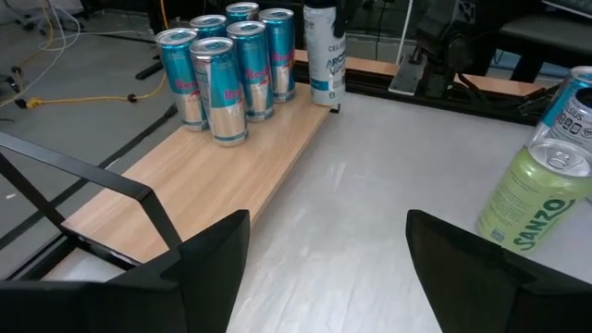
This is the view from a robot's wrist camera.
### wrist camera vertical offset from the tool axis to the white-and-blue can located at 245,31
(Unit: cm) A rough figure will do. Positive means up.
9

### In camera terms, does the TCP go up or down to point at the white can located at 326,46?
up

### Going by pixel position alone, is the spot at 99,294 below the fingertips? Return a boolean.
true

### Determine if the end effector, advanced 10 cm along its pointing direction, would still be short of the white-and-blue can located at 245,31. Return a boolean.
true

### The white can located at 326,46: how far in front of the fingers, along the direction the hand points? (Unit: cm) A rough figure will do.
36

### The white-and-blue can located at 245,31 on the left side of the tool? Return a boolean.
true

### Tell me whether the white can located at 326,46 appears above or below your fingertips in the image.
above

